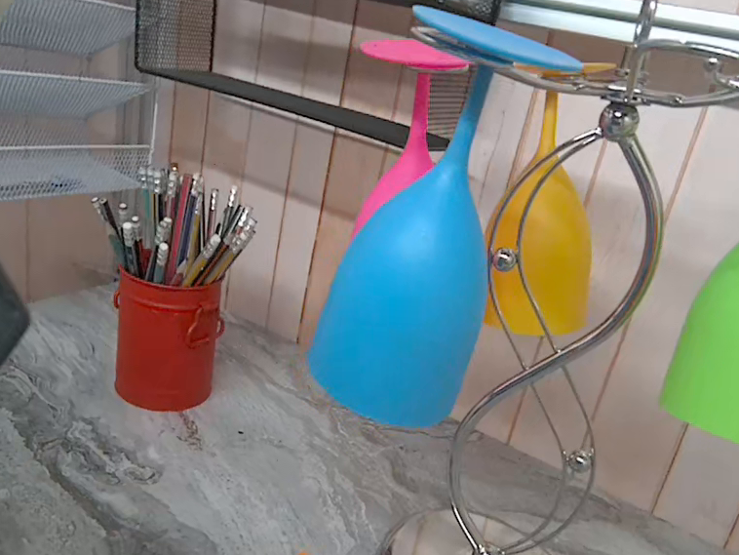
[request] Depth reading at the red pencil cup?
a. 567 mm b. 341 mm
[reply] a.
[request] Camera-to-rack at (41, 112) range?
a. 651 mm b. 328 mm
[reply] a.
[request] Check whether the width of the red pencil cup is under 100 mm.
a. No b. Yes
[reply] b.
